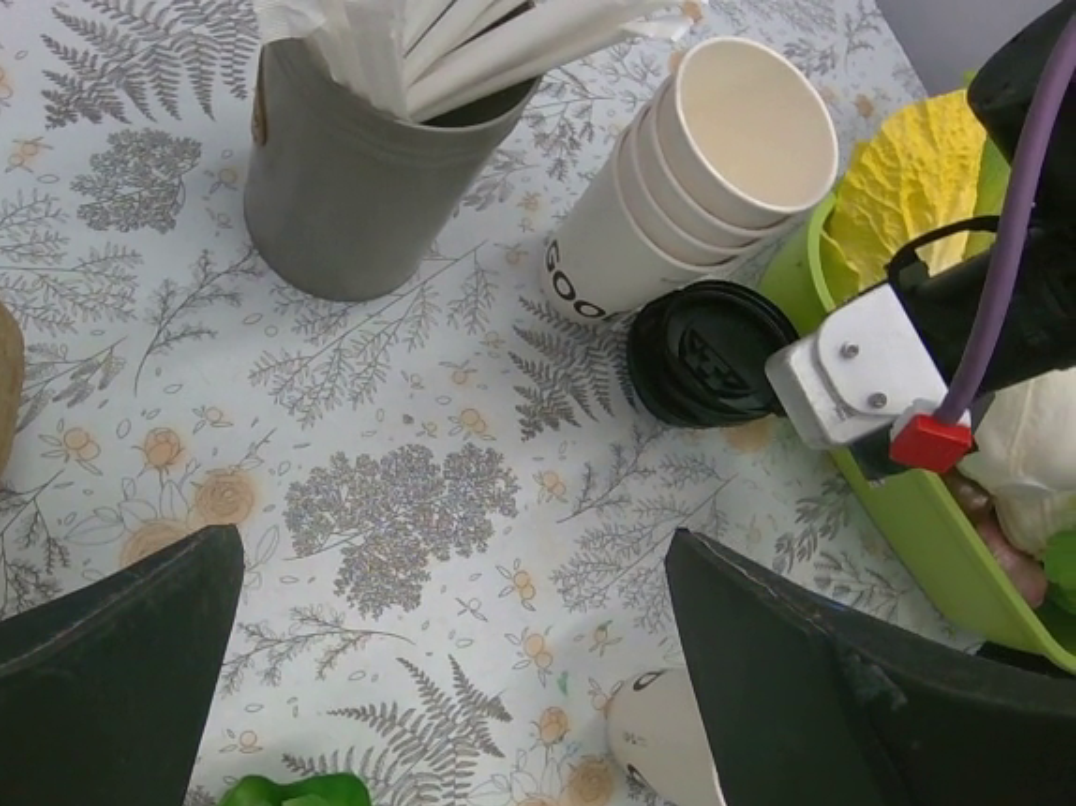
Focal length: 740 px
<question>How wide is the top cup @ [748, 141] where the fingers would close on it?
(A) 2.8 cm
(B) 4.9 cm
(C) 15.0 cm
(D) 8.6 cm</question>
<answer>D</answer>
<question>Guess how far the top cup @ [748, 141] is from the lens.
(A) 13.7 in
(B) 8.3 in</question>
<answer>A</answer>
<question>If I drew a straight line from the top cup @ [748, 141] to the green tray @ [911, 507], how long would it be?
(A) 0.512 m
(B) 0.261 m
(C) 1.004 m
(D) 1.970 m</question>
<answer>B</answer>
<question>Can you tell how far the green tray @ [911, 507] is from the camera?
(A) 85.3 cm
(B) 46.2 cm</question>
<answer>B</answer>
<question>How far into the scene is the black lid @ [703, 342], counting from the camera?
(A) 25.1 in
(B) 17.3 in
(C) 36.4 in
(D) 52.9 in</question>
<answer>B</answer>
